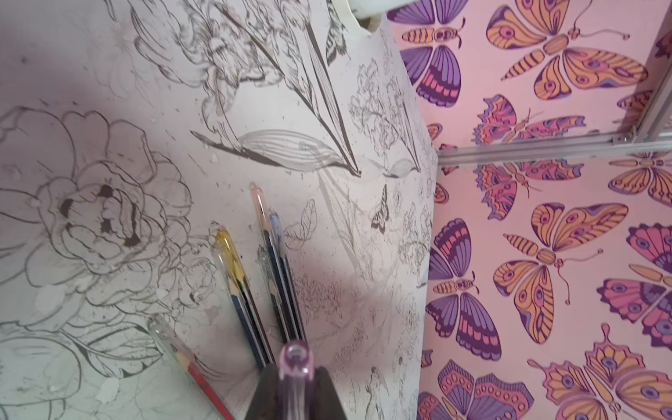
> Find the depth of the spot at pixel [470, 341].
74.7 cm
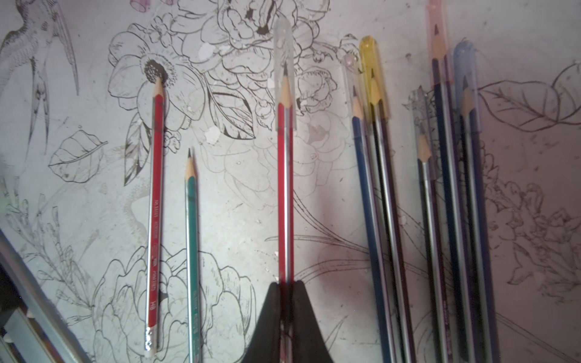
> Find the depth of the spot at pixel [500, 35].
11.3 cm
